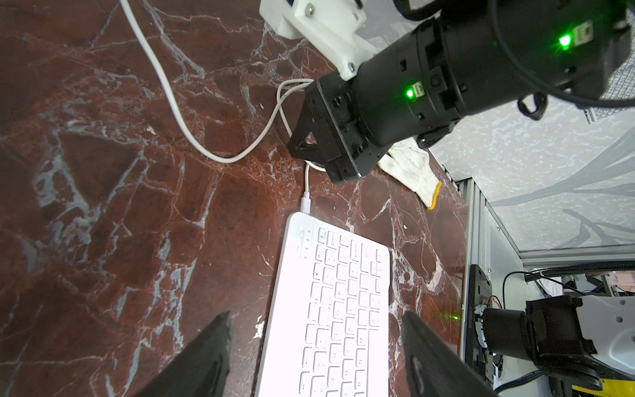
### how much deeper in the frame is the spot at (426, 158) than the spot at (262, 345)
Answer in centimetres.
22.8

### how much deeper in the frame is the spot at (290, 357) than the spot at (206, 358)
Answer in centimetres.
11.1

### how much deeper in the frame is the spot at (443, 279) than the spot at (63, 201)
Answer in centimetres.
22.9

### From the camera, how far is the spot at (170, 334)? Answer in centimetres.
14.5

